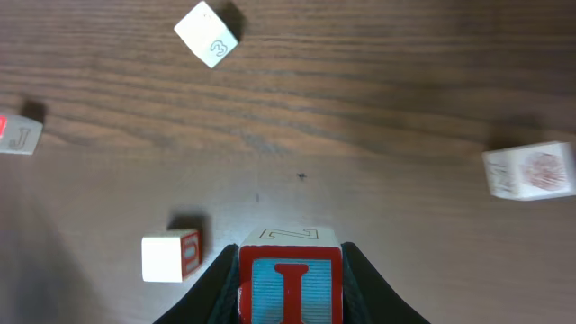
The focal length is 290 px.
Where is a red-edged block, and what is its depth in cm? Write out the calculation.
Position in the image: (291, 256)
Opposite edges: (240, 275), (342, 275)
Apparent size = 342 - 240 = 102 px
Actual size ≈ 2.7 cm
Depth = focal length × actual size / apparent size = 290 × 2.7 / 102 = 7.7 cm
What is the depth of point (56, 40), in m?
0.266
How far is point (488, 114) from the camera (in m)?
0.201
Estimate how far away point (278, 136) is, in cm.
22.6
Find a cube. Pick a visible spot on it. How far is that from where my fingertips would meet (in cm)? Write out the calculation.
Where the fingertips would meet: pixel (284, 267), depth ≈ 9.5 cm
Cube: pixel (171, 247), depth ≈ 20.3 cm
Forward = object depth - fingertip depth = 20.3 - 9.5 = 10.8 cm
Right of the fingertips ≈ -7.9 cm
Down from the fingertips ≈ 2.6 cm
Distance = √(forward² + right² + down²) = √(10.8² + (-7.9)² + 2.6²) = 13.6 cm
